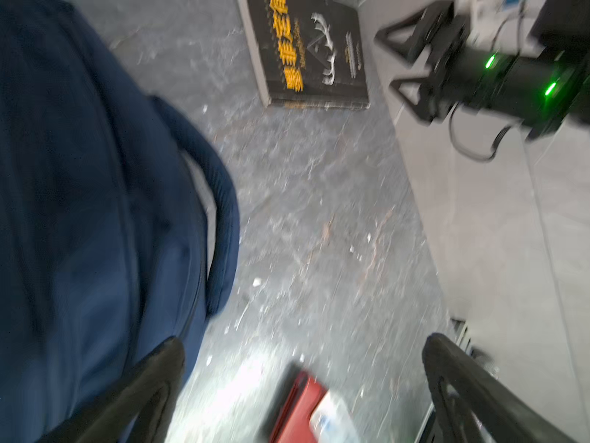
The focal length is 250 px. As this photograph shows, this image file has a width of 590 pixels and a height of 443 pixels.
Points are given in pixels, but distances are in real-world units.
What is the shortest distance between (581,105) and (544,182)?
0.878 feet

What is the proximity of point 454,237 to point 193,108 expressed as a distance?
0.556 metres

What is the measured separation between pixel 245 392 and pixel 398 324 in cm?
28.1

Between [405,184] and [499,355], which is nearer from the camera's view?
[405,184]

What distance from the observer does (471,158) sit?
46.3 centimetres

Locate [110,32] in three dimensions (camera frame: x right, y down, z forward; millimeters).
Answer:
(-159, -153, 215)

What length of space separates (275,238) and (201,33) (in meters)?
0.224

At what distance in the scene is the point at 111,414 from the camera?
66mm

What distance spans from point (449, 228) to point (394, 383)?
32.4 centimetres

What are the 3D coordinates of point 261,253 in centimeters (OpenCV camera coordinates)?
(-3.6, 3.2, 27.9)

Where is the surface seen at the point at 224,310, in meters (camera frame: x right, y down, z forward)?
(-0.068, 0.080, 0.247)

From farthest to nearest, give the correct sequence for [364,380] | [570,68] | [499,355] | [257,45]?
1. [499,355]
2. [364,380]
3. [257,45]
4. [570,68]

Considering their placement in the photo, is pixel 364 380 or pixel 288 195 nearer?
pixel 288 195

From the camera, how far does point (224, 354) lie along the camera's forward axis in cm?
24.3

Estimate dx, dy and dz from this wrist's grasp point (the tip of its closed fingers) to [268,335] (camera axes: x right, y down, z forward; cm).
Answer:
(-3.1, 6.7, 17.6)

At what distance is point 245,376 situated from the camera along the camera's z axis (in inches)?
9.95

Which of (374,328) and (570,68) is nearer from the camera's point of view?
(570,68)

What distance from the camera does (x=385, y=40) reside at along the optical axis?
0.933 ft

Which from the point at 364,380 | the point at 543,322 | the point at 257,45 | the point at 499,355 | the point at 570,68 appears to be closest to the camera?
the point at 570,68

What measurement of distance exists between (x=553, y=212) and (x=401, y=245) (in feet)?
0.844

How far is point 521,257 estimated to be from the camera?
46.1cm

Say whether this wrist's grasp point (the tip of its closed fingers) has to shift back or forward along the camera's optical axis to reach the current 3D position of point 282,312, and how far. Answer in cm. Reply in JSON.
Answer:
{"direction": "forward", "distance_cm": 19.0}

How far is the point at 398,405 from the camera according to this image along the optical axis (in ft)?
1.288

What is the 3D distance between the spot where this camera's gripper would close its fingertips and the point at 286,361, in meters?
0.210

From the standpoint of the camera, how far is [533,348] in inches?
19.72

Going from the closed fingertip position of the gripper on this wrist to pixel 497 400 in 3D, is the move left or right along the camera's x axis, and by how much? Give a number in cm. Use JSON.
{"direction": "right", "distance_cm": 5.0}

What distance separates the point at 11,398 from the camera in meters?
0.121
